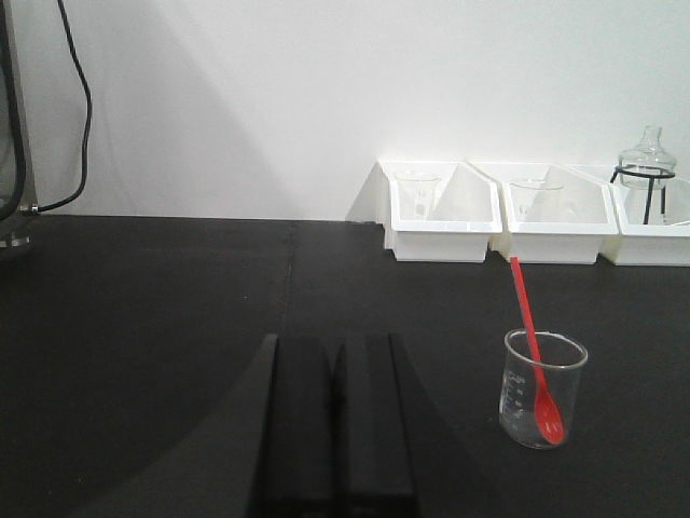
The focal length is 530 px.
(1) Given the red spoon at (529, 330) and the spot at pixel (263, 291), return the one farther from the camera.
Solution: spot at pixel (263, 291)
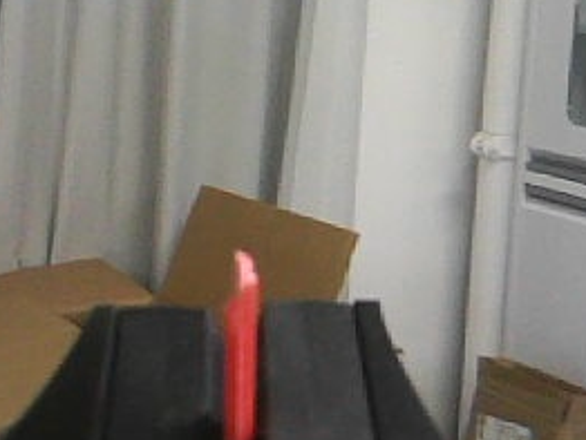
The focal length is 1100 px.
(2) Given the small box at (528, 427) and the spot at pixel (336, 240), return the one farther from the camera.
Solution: small box at (528, 427)
